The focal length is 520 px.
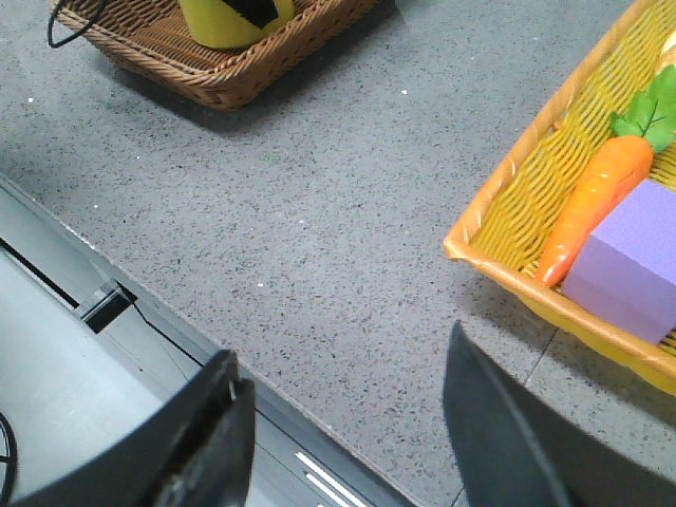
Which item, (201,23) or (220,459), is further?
(201,23)

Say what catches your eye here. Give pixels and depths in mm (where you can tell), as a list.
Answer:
- carrot [592,200]: 343 mm
- tape [223,22]: 493 mm
- cable [51,32]
- brown basket [242,79]: 433 mm

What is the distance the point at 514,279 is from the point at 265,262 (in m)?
0.178

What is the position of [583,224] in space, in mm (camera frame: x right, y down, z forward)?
(159, -11, 334)

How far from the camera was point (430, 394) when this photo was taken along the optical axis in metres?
0.308

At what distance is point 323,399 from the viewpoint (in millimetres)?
310

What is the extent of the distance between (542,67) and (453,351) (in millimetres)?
466

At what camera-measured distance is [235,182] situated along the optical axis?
1.405 feet

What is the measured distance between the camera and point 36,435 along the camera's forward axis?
1214mm

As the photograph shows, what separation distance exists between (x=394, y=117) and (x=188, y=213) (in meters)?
0.199

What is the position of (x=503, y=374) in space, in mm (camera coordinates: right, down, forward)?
(31, 24, 95)

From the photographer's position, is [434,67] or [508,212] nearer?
[508,212]

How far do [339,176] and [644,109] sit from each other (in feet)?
0.759

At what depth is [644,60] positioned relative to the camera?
43.0 centimetres

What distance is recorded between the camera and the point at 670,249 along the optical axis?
27.6 centimetres

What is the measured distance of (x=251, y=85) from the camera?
1.521 feet

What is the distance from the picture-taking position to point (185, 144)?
0.462m

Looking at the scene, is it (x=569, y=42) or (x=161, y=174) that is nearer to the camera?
(x=161, y=174)
